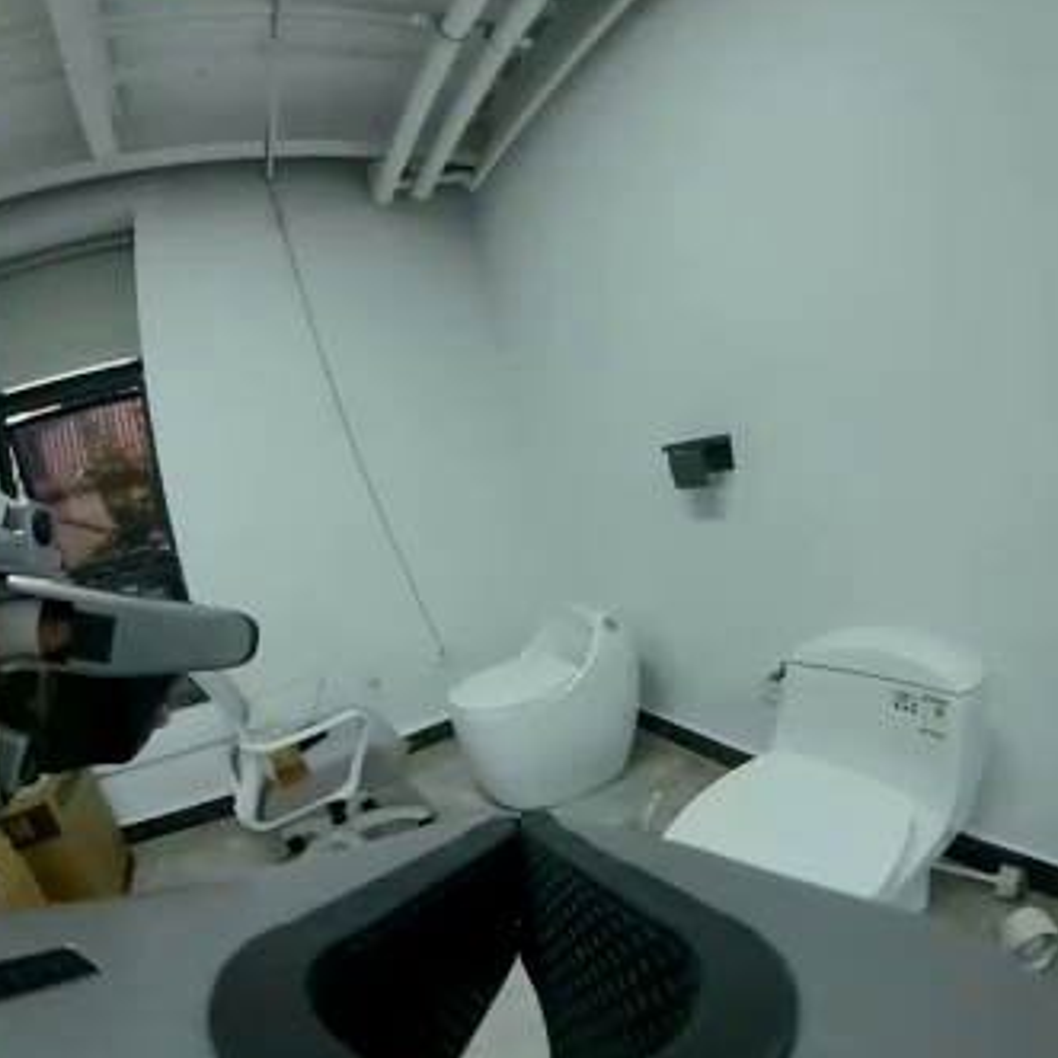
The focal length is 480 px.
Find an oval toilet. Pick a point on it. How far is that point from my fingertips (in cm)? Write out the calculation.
Where the fingertips would meet: pixel (494, 804), depth ≈ 10.7 cm
Oval toilet: pixel (554, 704), depth ≈ 144.7 cm
Forward = object depth - fingertip depth = 144.7 - 10.7 = 134.0 cm
Right of the fingertips ≈ 9.9 cm
Down from the fingertips ≈ 33.8 cm
Total distance = √(forward² + right² + down²) = √(134.0² + 9.9² + 33.8²) = 138.6 cm
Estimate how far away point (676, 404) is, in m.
1.405
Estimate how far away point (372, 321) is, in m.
1.886
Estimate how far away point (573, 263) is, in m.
1.590
